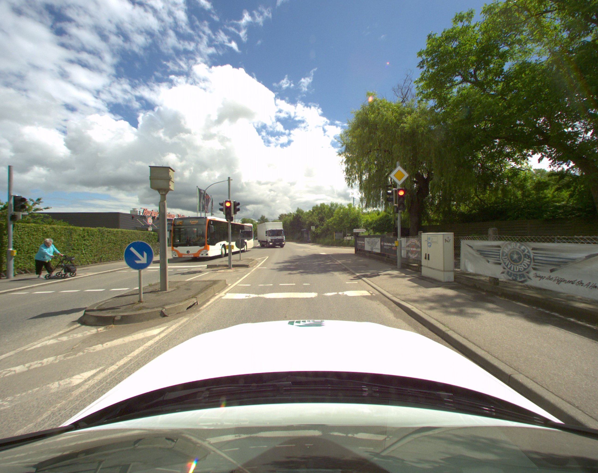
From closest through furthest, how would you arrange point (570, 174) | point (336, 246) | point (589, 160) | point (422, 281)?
point (422, 281), point (589, 160), point (570, 174), point (336, 246)

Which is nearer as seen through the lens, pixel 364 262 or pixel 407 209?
pixel 364 262

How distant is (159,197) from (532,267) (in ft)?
26.1

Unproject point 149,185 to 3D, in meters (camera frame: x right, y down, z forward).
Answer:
(-3.48, -1.11, 5.05)

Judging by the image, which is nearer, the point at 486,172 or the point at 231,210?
the point at 231,210

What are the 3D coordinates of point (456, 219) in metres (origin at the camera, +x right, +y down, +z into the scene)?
(14.26, -1.47, 20.74)

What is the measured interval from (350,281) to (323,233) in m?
36.4

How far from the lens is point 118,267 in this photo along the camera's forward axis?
467 inches

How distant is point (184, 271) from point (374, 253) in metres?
10.4

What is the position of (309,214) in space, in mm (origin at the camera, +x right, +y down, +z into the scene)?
(1515, -4830, 54281)

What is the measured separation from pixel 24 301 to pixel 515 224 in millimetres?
22051

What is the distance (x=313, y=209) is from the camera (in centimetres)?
5094

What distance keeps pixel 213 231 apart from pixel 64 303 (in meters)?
9.75

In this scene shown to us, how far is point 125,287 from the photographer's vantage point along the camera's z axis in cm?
709

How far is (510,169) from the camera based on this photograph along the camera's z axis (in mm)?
17058

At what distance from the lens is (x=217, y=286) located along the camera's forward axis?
20.5ft

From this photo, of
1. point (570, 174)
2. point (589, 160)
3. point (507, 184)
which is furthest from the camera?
point (507, 184)

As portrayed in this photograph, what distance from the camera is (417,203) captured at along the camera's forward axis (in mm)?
19087

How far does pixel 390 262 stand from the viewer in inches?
416

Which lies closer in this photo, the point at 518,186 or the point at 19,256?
the point at 19,256

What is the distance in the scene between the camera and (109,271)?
10576 mm

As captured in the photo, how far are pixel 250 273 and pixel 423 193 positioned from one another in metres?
16.4

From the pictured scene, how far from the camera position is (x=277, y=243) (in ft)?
99.7
